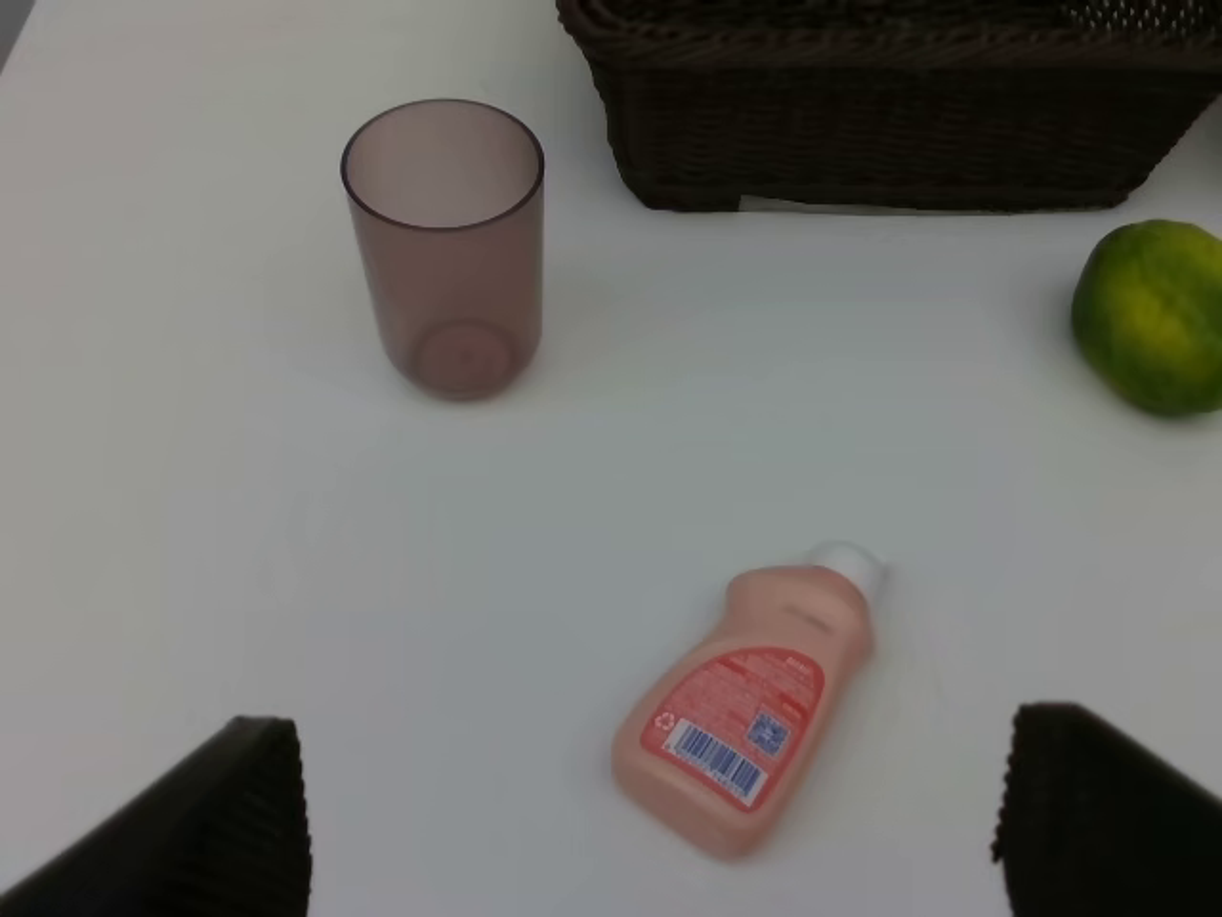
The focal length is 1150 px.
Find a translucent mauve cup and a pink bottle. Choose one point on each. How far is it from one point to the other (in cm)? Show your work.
Translucent mauve cup: pixel (443, 176), depth ~ 43.8 cm
Pink bottle: pixel (715, 749), depth ~ 35.4 cm
Offset in the image plane ~ 21.8 cm
Depth offset = 43.8 - 35.4 = 8.4 cm
Total distance = sqrt(offset in the image plane**2 + depth offset**2) = sqrt(21.8**2 + 8.4**2) = 23.4 cm
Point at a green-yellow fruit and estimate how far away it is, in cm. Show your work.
Position in the image: (1148, 300)
Edge pixels: (1147, 222), (1147, 409)
Size in the image = 409 - 222 = 187 px
True size ~ 7.5 cm
Distance from the camera = focal length * true size / size in the image = 1150 * 7.5 / 187 = 46.1 cm
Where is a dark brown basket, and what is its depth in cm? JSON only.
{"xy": [1007, 106], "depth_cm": 47.4}
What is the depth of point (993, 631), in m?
0.417
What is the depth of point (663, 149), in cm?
49.4
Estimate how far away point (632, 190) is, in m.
0.526
